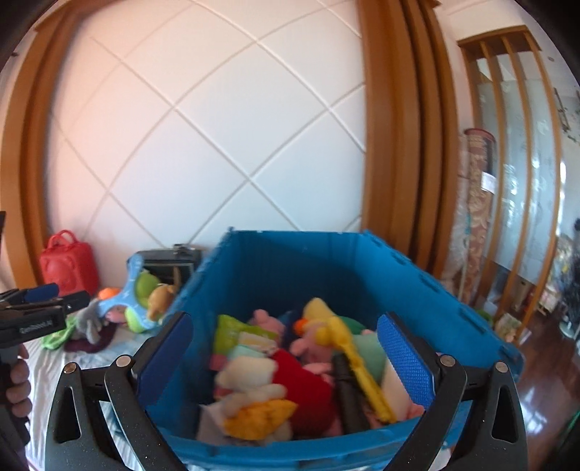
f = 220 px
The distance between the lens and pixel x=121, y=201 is 27.1 inches.
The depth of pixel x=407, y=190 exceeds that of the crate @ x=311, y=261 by 3.7 inches.
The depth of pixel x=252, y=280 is 25.0 inches.
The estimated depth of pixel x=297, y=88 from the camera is 26.7 inches.
